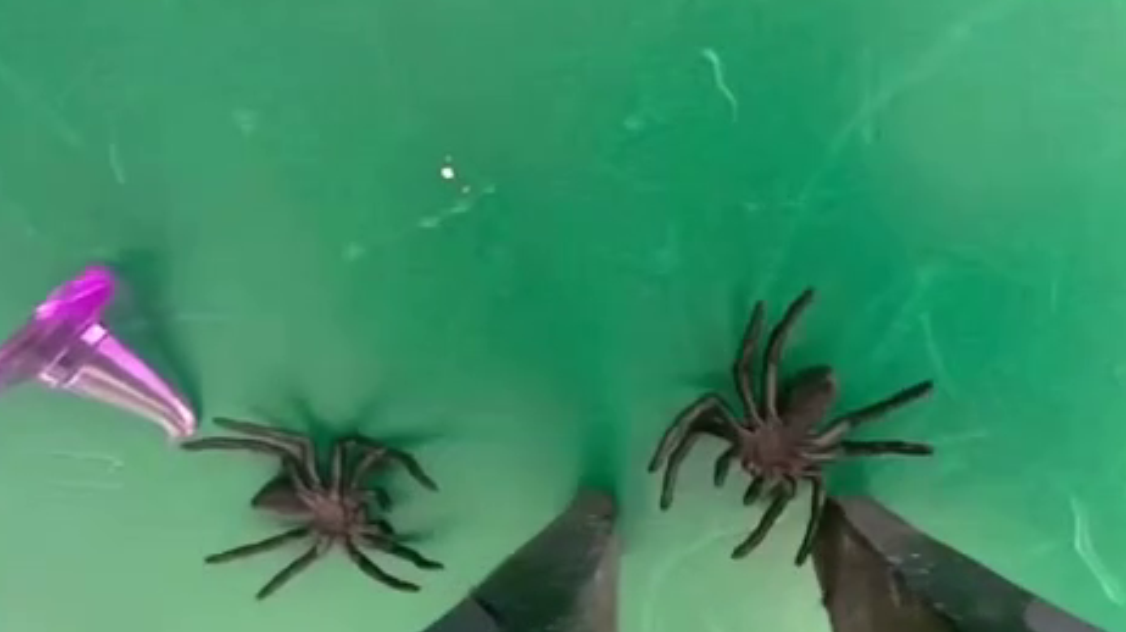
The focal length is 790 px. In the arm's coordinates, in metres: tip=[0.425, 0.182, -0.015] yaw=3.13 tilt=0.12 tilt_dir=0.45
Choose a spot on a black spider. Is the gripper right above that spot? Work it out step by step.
Black spider: at (781, 430)
Spot straight below the gripper: (745, 542)
Gap right in the picture ≈ 0.003 m
Gap up in the picture ≈ 0.018 m
Picture right, in the arm's axes = (cos(yaw), sin(yaw)) = (cos(3.13), sin(3.13)) = (-1.000, 0.012)
Picture up, in the arm's axes = (-sin(yaw), cos(yaw)) = (-0.012, -1.000)
Move = gap right × picture right + gap up × picture up = 0.003 × (-1.000, 0.012) + 0.018 × (-0.012, -1.000) = (-0.003, -0.018) m
Target = tip + move = (0.425, 0.182) + (-0.003, -0.018) = (0.422, 0.164) m
Length of the move = √((-0.003)² + (-0.018)²) = 0.018 m
Lined up (within 0.02 m)? 0.018 < 0.02, so yes
